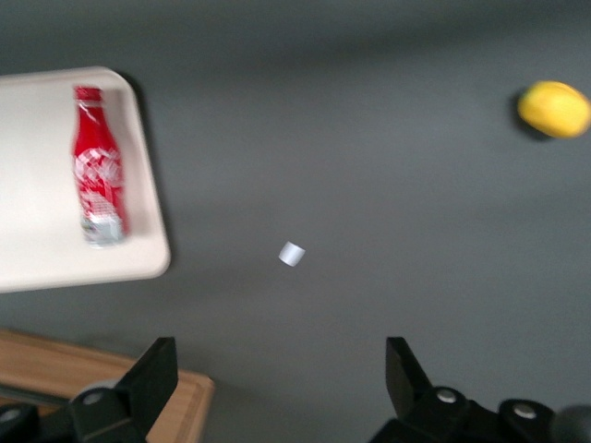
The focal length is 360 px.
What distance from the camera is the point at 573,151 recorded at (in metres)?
0.462

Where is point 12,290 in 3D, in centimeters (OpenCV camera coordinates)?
(-40.9, 9.7, 50.1)

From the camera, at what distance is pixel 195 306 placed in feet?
1.676

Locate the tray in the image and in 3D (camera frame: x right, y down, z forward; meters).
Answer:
(37,250), at (-0.362, 0.039, 0.486)

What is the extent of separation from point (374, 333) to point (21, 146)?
54.1cm

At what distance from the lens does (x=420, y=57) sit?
1.412 feet

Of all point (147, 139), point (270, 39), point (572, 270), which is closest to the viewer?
point (270, 39)

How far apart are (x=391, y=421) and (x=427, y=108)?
0.435 m

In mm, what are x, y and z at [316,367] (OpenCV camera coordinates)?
(25, 222, 540)

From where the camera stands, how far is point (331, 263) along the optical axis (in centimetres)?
49.7

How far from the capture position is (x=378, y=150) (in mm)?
459

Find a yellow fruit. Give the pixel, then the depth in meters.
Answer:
(552, 109), 0.405 meters

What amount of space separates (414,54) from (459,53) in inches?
2.18

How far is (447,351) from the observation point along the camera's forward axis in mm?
537

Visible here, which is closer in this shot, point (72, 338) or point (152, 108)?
point (152, 108)

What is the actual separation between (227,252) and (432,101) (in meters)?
0.332

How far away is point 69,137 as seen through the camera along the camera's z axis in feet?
1.471

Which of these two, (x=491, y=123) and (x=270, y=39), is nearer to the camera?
(x=270, y=39)

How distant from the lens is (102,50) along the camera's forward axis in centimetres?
42.3
